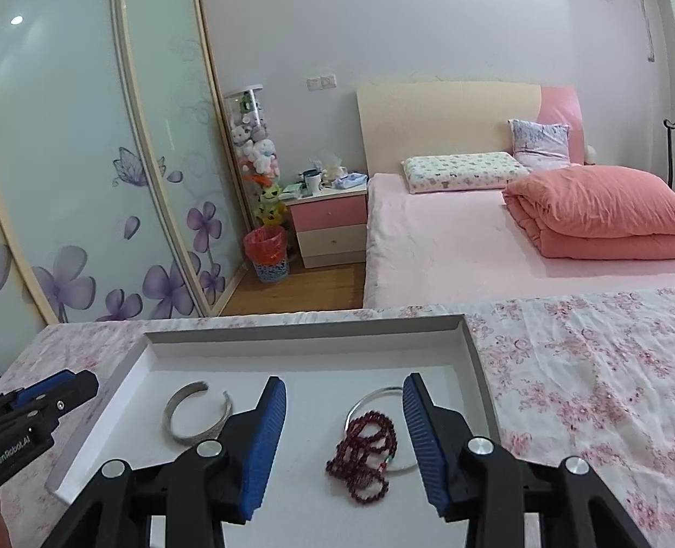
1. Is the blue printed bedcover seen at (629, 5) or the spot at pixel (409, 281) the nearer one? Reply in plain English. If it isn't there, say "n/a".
n/a
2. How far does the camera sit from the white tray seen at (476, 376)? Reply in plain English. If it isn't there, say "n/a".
The distance between the camera and the white tray seen at (476, 376) comes out to 21.5 cm.
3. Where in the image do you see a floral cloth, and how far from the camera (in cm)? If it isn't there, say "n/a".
(617, 381), 19.2 cm
